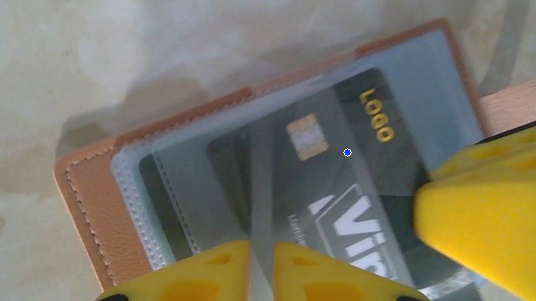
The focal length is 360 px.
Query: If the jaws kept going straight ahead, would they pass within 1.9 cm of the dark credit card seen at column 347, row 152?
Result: No.
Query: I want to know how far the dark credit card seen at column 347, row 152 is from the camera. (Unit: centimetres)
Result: Roughly 10.6 cm.
